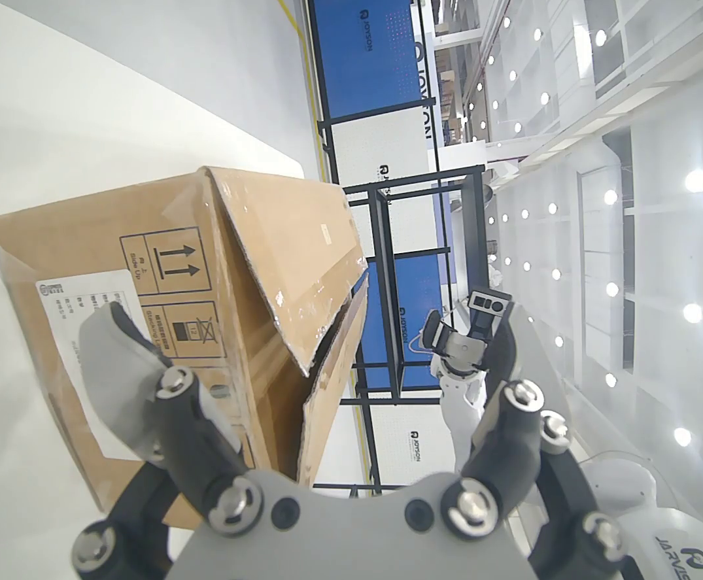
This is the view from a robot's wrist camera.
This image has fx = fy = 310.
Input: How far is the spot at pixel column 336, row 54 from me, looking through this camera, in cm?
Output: About 297.6 centimetres
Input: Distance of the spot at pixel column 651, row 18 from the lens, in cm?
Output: About 264.3 centimetres
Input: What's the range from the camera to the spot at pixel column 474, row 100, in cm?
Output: About 476.2 centimetres
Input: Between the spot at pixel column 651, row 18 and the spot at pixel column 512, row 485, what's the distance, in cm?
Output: About 467.2 centimetres
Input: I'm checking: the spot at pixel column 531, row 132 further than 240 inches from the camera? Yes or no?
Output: No
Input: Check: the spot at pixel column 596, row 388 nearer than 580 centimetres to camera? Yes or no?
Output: Yes
